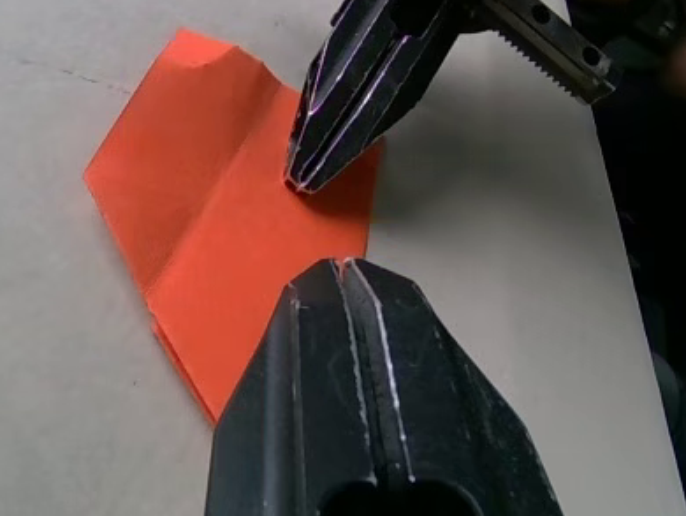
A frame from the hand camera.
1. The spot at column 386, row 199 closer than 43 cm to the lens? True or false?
True.
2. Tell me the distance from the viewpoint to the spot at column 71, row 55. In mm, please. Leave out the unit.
187
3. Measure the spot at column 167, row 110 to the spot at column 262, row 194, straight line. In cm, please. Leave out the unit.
3.5
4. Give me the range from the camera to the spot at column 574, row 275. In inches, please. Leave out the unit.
8.6
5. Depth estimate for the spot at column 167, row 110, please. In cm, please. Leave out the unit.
18.7
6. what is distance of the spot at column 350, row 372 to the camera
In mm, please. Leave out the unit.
68
